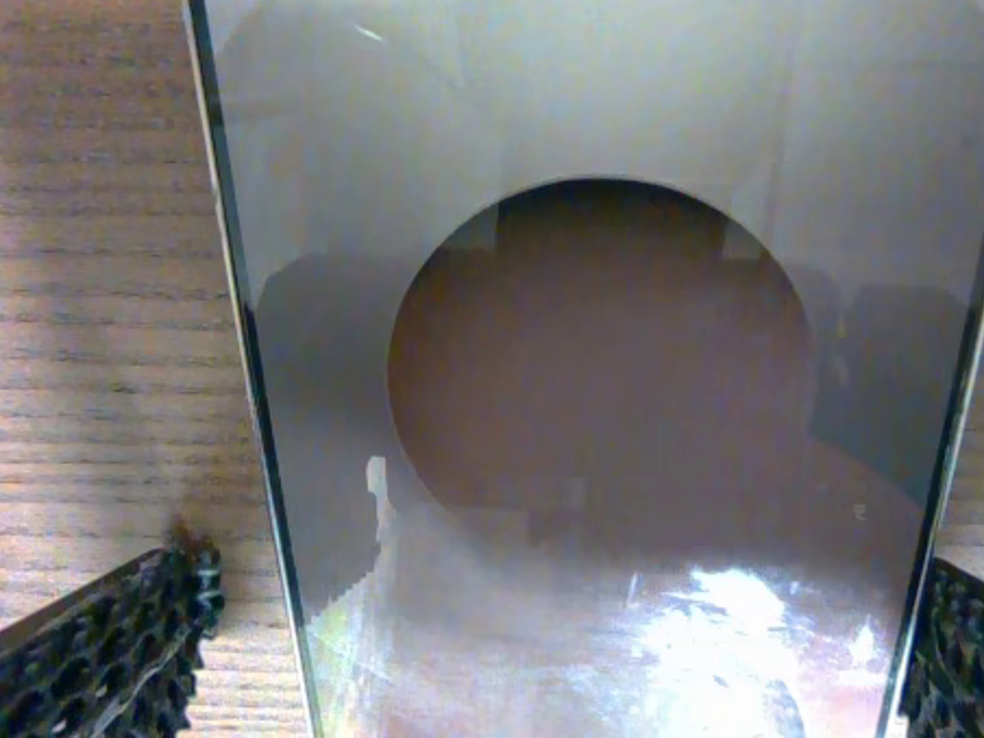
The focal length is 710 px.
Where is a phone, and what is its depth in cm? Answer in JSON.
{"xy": [617, 179], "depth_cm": 6.9}
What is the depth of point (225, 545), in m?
0.095
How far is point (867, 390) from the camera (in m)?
0.076
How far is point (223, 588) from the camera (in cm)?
9.7
